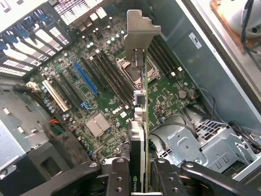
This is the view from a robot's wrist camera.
camera-to-pixel <235, 152> distance	31.1 cm
pixel <246, 160> z distance from camera	28.6 cm
depth reading for pixel <134, 162>	12.2 cm
